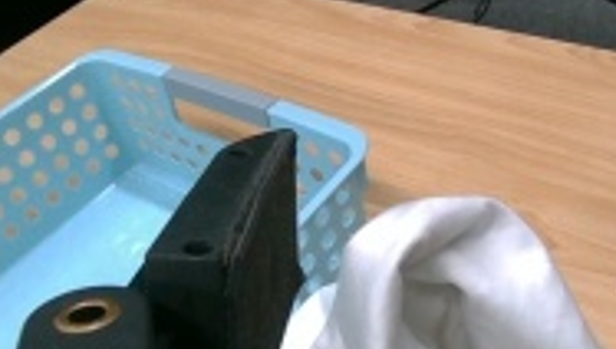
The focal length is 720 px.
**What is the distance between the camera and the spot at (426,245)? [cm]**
18.2 cm.

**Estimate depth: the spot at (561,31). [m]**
1.522 m.

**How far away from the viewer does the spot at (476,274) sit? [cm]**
19.6 cm.

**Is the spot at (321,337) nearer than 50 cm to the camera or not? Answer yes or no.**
Yes.

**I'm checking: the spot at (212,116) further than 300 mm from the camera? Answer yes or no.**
Yes.

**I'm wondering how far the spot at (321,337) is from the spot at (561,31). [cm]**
146.8 cm.

